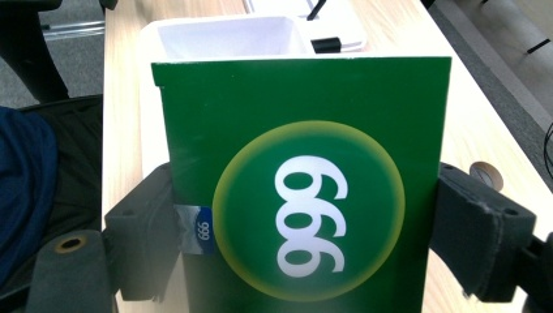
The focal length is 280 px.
**Question:** Which is closer to the camera if you compare the surface at (497, 31) and the surface at (401, 281)?
A: the surface at (401, 281)
B: the surface at (497, 31)
**Answer:** A

**Question:** Does the box located at (307, 196) sit beyond the 4 centimeters mark from the camera?
A: Yes
B: No
**Answer:** A

**Question:** Does the surface at (18, 65) appear closer to the camera than the surface at (411, 187) in this picture?
A: Yes
B: No
**Answer:** B

